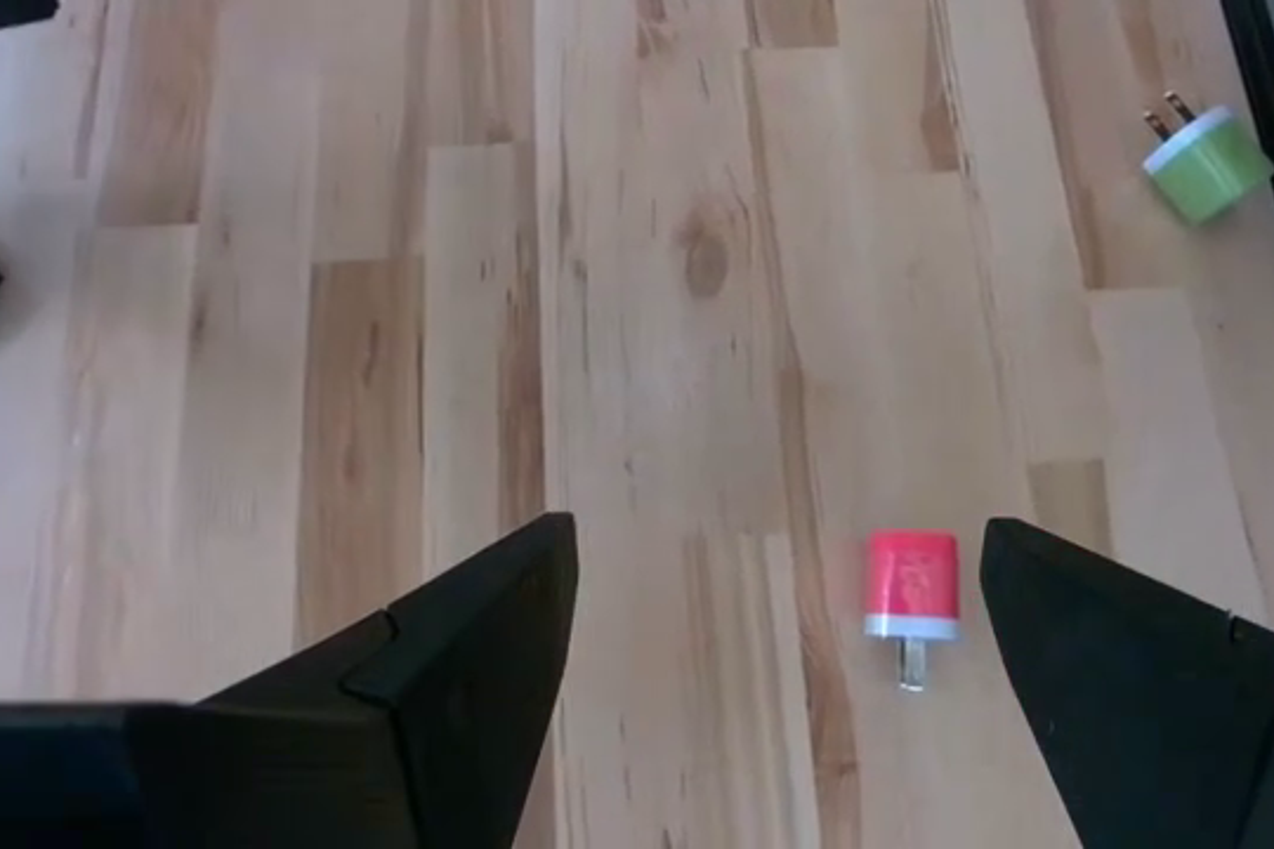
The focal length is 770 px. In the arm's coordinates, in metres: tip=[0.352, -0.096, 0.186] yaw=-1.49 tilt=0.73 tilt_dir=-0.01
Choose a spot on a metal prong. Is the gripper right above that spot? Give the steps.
Metal prong: pixel (907, 661)
Spot straight below the gripper: (703, 663)
Error right in the picture ≈ 0.072 m
Error up in the picture ≈ 0.001 m
Picture right, in the arm's axes = (cos(yaw), sin(yaw)) = (cos(-1.49), sin(-1.49)) = (0.081, -0.997)
Picture up, in the arm's axes = (-sin(yaw), cos(yaw)) = (0.997, 0.081)
Move = error right * picture right + error up * picture up = 0.072 * (0.081, -0.997) + 0.001 * (0.997, 0.081) = (0.007, -0.072) m
New position = tip + move = (0.352, -0.096) + (0.007, -0.072) = (0.359, -0.168) m
Distance to move = sqrt(0.007^2 + (-0.072)^2) = 0.072 m
Lined up (within 0.02 m)? 0.072 >= 0.02, so no
